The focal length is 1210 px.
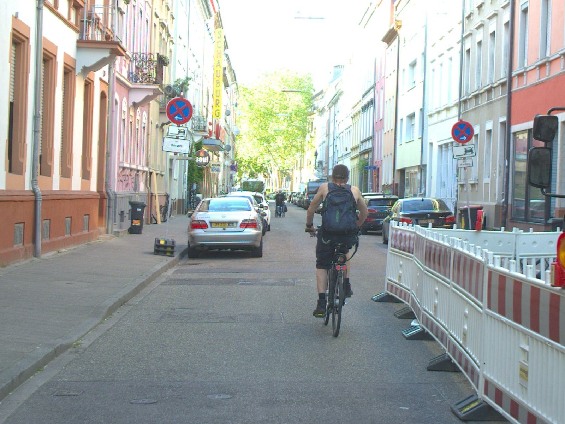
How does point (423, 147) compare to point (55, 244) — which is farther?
point (423, 147)

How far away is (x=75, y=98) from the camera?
2597 cm

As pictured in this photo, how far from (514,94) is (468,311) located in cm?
3091

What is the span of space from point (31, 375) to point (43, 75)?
12.8m

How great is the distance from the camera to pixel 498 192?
137 ft

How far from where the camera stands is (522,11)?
38395 millimetres

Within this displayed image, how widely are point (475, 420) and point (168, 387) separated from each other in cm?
248

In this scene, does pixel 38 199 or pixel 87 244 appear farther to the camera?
pixel 87 244

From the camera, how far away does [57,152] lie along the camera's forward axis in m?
23.7

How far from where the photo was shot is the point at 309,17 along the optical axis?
51.4 m

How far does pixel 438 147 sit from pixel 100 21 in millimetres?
33129

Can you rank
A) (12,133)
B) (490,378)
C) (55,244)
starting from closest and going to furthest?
(490,378), (12,133), (55,244)

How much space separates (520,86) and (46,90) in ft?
66.8

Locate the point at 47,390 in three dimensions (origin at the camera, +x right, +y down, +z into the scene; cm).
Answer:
(-175, 132, 902)

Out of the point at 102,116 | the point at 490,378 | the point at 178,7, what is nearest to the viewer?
the point at 490,378

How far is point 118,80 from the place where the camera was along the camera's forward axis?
3137 centimetres

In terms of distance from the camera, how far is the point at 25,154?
68.6 ft

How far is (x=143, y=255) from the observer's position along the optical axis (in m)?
24.4

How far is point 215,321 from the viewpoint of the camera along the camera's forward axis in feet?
45.1

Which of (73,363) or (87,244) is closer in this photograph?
(73,363)

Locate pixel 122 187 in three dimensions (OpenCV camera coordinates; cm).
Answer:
(-427, -65, 3217)

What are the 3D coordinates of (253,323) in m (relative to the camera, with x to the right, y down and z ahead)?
(-0.33, 1.25, 13.63)

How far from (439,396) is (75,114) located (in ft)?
59.7
